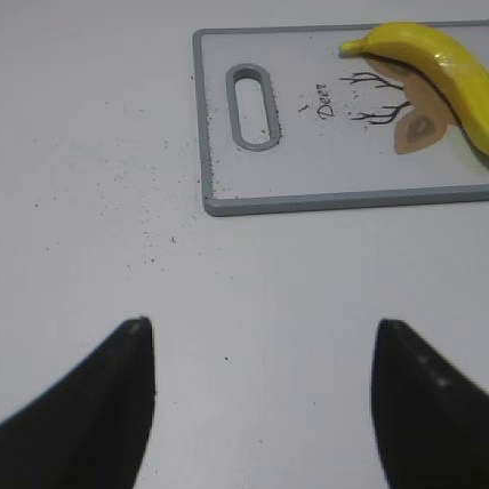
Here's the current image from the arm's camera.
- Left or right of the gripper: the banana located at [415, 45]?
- right
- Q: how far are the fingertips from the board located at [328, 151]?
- 349 millimeters
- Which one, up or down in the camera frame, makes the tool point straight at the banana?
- up
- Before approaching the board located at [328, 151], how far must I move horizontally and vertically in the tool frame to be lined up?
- 56 millimeters right / 40 millimeters down
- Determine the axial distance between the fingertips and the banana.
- 411 millimeters
